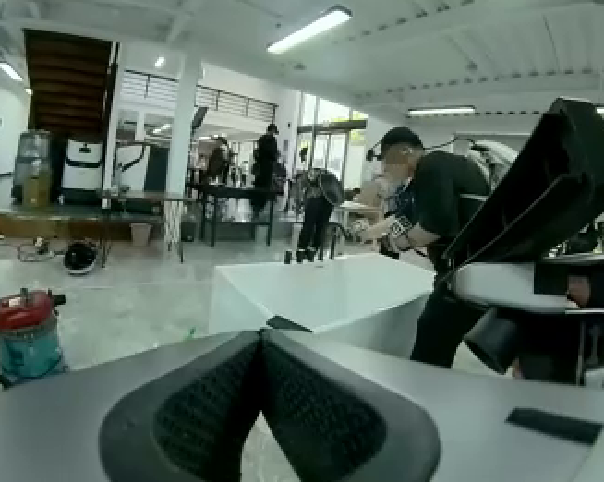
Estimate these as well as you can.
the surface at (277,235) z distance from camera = 15.7 feet.
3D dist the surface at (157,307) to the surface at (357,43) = 11.6 feet.
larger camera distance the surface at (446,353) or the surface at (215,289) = The surface at (215,289).
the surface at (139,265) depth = 8.9 feet.
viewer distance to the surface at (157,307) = 6.7 feet.
